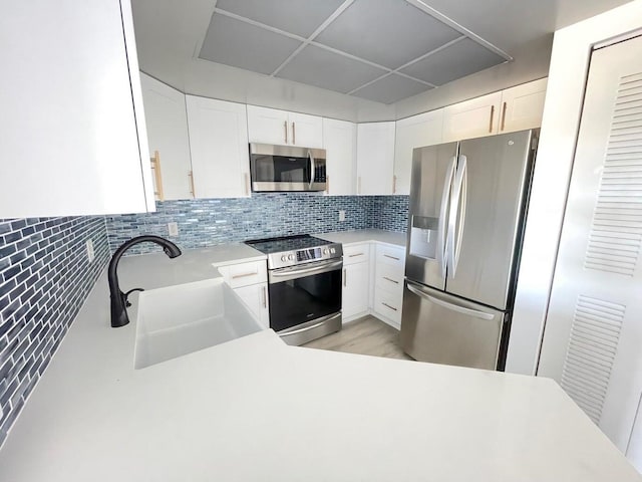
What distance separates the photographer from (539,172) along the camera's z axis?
1.29 m

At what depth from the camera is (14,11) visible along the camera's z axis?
0.38 metres

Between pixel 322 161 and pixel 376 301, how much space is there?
62.9 inches

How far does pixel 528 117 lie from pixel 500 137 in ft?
1.71

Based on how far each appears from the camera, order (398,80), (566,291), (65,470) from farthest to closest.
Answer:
(398,80)
(566,291)
(65,470)

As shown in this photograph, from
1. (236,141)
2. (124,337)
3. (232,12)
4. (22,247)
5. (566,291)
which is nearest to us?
(22,247)

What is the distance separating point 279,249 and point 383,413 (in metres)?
1.74

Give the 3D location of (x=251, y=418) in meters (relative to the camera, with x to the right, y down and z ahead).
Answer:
(-0.15, 0.37, 0.52)

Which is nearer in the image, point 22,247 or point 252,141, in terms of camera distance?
point 22,247

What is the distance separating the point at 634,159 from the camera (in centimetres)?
104

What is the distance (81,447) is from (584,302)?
1.91 meters

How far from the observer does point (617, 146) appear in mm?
1077

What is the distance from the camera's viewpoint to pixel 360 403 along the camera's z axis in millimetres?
543

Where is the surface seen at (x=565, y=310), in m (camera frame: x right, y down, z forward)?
(1.27, 0.36, 1.28)

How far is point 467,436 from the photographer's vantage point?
470 mm

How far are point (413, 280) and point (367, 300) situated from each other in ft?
2.84

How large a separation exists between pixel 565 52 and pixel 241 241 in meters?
2.53

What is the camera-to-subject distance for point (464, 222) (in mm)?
1591

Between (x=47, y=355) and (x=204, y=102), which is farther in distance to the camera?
(x=204, y=102)

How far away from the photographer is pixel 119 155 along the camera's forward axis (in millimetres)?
496

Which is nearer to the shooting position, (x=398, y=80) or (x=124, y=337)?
(x=124, y=337)

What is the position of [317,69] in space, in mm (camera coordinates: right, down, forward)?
(-22, -1065, 1532)

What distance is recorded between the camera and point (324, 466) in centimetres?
42
